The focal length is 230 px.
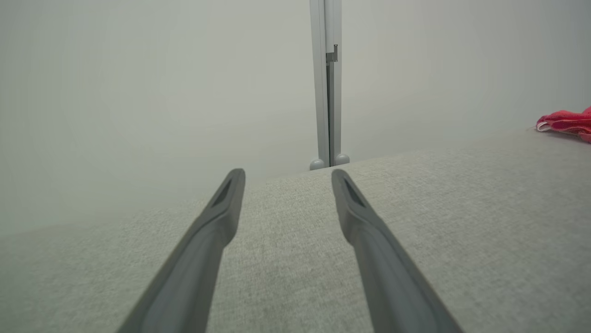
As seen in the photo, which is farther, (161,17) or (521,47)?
(521,47)

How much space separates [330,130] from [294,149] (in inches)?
3.99

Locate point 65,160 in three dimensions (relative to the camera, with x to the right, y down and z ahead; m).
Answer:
(-0.451, 0.000, 0.425)

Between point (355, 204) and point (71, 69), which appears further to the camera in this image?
point (71, 69)

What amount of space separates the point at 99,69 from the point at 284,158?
15.38 inches

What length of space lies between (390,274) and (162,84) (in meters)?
0.484

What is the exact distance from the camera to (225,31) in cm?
41.2

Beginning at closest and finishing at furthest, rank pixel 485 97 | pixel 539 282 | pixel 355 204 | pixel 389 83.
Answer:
pixel 355 204
pixel 539 282
pixel 389 83
pixel 485 97

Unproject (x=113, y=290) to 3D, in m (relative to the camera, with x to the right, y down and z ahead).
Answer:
(-0.131, 0.094, 0.157)

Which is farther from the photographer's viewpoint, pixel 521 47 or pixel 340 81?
pixel 521 47

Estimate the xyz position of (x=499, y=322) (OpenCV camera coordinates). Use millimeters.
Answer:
(100, 79, 103)

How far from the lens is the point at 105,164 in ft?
1.469

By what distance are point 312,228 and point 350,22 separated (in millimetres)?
455

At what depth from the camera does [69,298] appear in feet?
0.500

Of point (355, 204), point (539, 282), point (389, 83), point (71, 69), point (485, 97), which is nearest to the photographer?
point (355, 204)

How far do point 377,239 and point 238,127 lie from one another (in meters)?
0.452

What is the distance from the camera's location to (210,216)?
75mm

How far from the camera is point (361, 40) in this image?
0.486 m

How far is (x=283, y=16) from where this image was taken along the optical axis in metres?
0.427

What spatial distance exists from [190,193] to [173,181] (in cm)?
4.5

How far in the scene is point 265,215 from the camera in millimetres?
214

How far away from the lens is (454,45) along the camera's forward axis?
1.781 ft

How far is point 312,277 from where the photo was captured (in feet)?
0.473
